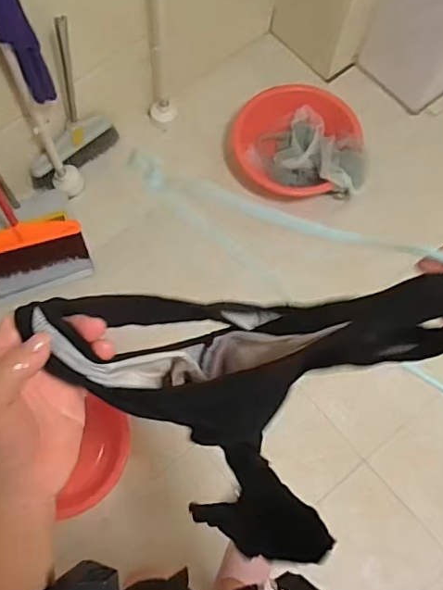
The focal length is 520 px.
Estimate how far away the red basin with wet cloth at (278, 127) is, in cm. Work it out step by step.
Endpoints: (225, 142), (364, 142)
Physical size ≈ 39.6 cm
Size in the image = 364 - 225 = 139 px
Distance = focal length × physical size / size in the image = 520 × 39.6 / 139 = 148.1 cm
